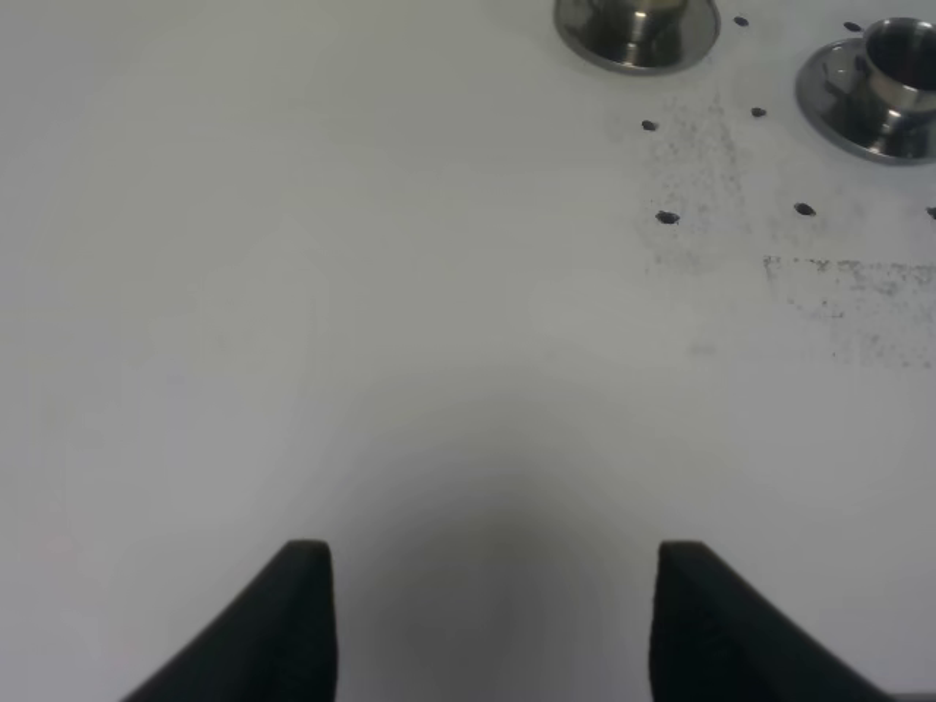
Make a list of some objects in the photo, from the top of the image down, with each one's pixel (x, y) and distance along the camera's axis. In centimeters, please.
- metal saucer: [679, 41], 50.3 cm
- metal saucer: [827, 84], 48.4 cm
- shiny metal cup: [895, 89], 45.4 cm

